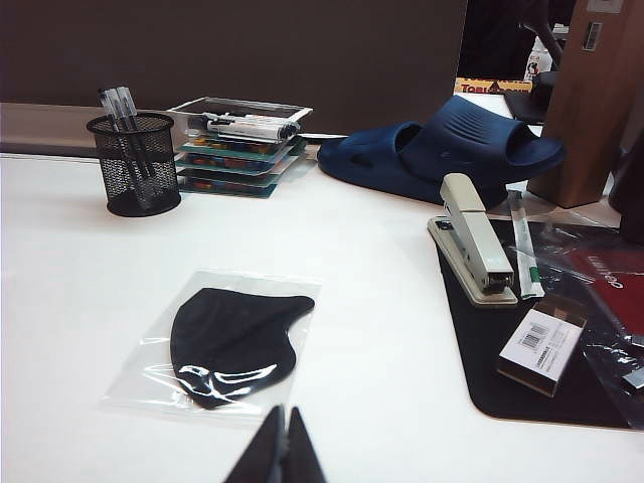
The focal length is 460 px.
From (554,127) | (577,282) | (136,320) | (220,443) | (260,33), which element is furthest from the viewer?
(260,33)

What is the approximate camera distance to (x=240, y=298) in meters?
0.39

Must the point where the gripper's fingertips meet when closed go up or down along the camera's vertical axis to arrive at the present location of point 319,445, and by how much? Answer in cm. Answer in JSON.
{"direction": "down", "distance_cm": 8.3}

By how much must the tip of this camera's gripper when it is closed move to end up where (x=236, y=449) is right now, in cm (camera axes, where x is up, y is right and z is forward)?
(-8.4, -4.3, 16.9)

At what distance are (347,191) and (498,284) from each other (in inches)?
10.79

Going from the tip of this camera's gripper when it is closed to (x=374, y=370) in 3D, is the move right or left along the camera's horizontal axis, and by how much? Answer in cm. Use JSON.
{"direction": "right", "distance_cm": 4.2}

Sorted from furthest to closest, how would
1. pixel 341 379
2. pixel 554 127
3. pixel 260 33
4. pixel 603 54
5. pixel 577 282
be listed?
pixel 260 33, pixel 554 127, pixel 603 54, pixel 577 282, pixel 341 379

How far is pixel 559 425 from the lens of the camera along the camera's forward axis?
0.939ft

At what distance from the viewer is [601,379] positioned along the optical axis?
316 millimetres

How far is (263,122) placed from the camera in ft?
2.08

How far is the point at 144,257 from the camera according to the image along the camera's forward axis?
44.9cm

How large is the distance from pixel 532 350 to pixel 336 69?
540mm

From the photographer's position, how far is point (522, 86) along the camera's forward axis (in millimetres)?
1190

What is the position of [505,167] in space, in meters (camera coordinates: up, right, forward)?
(0.082, 0.201, 0.520)

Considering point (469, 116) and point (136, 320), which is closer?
point (136, 320)

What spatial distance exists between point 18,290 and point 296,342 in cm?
25.0

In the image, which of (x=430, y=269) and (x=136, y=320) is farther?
(x=430, y=269)

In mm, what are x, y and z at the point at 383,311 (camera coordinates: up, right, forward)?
(-60, 47, 382)

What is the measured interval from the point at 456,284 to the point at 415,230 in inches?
4.30

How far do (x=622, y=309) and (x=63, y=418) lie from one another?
1.383 feet

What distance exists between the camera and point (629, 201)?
56.0 centimetres

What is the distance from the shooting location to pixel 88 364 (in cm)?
32.0

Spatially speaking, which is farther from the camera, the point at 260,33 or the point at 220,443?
the point at 260,33

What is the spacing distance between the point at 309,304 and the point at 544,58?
1117 mm

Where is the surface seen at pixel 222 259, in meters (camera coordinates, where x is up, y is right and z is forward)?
(-0.019, -0.103, 0.449)

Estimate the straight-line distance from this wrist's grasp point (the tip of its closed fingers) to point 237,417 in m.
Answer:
0.21

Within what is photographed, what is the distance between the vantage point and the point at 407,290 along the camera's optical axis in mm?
410
